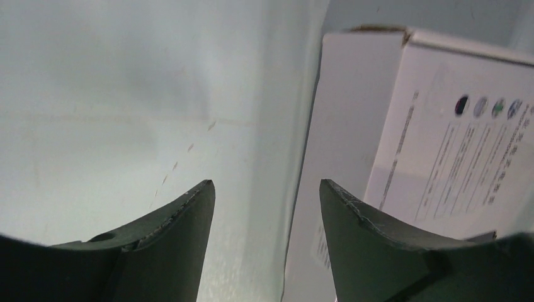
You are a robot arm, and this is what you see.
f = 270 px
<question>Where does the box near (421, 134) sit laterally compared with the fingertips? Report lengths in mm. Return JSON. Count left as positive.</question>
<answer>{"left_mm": -94}</answer>
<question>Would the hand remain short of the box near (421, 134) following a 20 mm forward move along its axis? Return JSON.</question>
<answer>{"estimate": true}</answer>
